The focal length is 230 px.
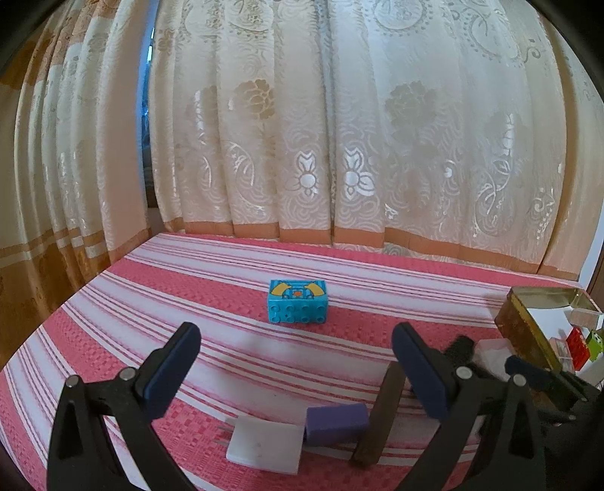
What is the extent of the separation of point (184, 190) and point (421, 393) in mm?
483

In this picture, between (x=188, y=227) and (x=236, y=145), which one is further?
(x=188, y=227)

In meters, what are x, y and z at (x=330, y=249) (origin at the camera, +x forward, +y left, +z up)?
(0.406, -0.063, 0.016)

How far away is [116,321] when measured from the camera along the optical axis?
0.22 m

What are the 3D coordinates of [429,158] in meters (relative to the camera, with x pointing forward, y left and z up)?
(0.299, -0.214, 0.160)

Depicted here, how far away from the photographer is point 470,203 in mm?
316

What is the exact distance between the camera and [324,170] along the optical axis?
0.34 meters

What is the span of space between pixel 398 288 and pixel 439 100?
0.30 metres

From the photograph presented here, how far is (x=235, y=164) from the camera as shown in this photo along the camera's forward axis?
37.3cm

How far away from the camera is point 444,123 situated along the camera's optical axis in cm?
25.3

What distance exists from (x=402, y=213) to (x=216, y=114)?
1.220 feet

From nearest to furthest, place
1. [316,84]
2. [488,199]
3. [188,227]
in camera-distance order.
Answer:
[316,84] < [488,199] < [188,227]

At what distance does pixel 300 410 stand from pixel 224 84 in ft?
1.50

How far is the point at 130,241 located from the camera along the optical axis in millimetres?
401

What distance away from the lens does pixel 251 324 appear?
0.797 feet

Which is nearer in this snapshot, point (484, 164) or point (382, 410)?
point (382, 410)

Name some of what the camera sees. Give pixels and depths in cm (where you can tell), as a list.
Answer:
- gold tin [528, 325]
- pink striped cloth [188, 294]: 28.7 cm
- brown bar [381, 411]: 12.8 cm
- blue toy brick [297, 301]: 23.5 cm
- purple block [336, 419]: 11.6 cm
- white charger plug [264, 448]: 11.0 cm

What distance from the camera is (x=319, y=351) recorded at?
21.2 centimetres
